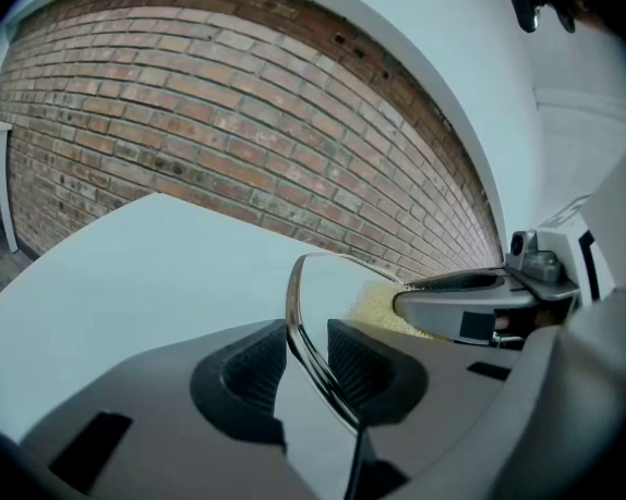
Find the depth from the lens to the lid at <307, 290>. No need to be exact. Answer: Roughly 27 centimetres.
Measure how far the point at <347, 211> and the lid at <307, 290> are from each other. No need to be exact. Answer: About 38 centimetres, straight-line.
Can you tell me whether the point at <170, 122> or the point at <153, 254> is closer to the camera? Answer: The point at <153, 254> sits closer.
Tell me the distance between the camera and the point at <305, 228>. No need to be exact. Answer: That's 55 centimetres.
